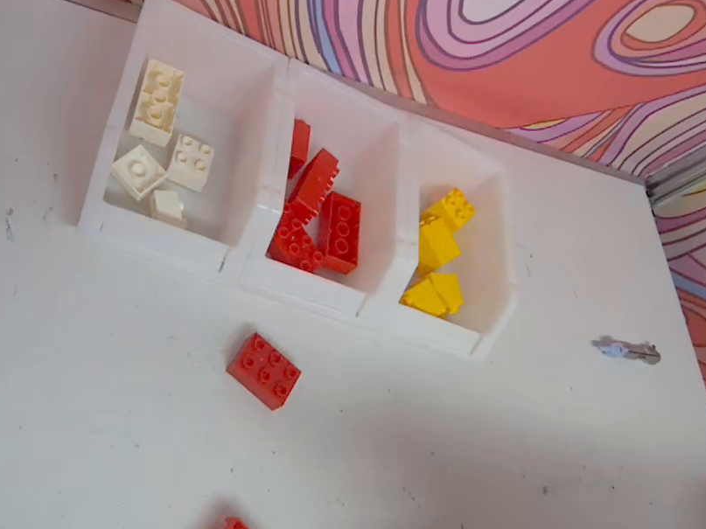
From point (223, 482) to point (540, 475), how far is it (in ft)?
1.039

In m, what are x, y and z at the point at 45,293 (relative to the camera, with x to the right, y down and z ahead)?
(-0.216, 0.019, 0.389)

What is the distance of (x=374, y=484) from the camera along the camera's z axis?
0.475 m

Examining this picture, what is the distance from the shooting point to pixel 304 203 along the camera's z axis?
0.501 m

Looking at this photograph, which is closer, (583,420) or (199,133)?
(199,133)

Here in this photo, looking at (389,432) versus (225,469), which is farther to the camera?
(389,432)

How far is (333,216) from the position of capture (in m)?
0.529

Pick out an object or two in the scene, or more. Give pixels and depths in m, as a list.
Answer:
- white bins (227, 68): 0.486 m

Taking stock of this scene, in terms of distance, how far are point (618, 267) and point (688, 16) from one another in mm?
273

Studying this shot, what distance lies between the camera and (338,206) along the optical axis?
1.754 feet

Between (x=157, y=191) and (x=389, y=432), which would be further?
(x=389, y=432)

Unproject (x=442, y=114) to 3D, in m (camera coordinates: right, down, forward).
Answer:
(0.104, -0.170, 0.733)

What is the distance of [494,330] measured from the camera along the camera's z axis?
20.90 inches

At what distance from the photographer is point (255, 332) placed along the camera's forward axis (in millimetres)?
466

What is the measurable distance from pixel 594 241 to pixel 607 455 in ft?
0.829

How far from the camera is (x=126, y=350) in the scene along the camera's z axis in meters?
0.405

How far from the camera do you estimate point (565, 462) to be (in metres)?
0.600

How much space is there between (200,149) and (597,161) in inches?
24.37
